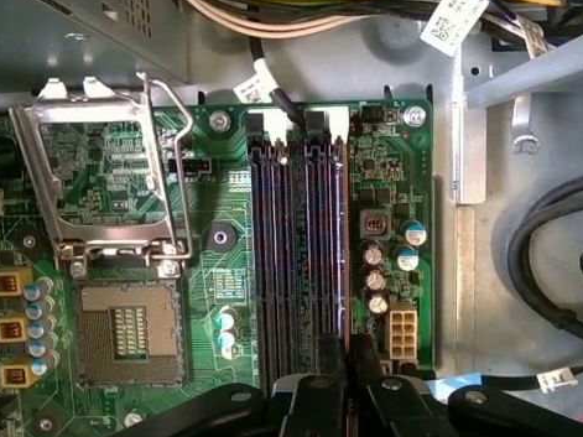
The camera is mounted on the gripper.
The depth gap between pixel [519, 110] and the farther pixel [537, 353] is 2.9 centimetres.
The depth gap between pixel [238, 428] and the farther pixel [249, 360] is 9.1 centimetres.
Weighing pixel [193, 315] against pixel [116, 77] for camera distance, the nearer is pixel [116, 77].
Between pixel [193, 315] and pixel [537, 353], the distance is 14.2 centimetres.
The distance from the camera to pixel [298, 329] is 18.3 centimetres.
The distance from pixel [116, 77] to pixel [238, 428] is 11.6 centimetres.
